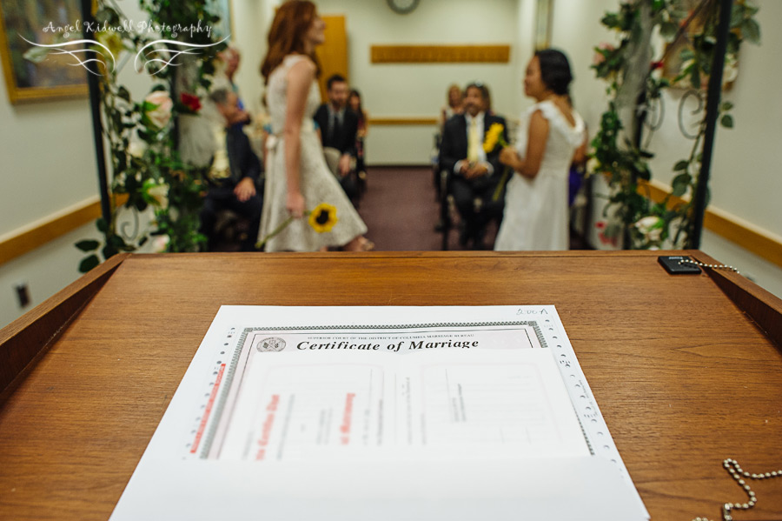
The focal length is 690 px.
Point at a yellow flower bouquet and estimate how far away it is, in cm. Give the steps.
Location: (313, 219)
Edge pixels: (255, 244), (335, 212)
Apparent span = √((335 - 255)² + (244 - 212)²) = 86 px
Physical span ≈ 34.4 cm
Distance = focal length · physical span / apparent span = 690 · 34.4 / 86 = 276.0 cm
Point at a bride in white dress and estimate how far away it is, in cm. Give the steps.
Location: (541, 160)
Edge pixels: (529, 249), (555, 50)
Apparent span = √((555 - 529)² + (249 - 50)²) = 201 px
Physical span ≈ 94.5 cm
Distance = focal length · physical span / apparent span = 690 · 94.5 / 201 = 324.4 cm
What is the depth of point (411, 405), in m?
1.036
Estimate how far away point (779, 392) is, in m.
1.091
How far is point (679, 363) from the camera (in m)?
1.148
